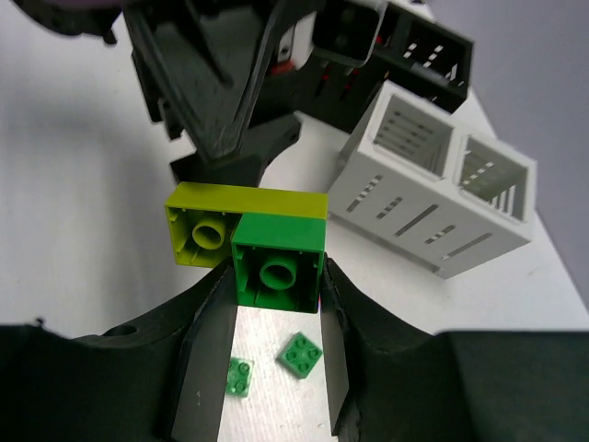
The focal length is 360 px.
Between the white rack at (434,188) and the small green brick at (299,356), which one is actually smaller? small green brick
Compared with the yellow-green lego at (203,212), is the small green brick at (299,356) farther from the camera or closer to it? farther
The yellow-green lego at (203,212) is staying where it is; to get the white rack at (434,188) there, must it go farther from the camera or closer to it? closer
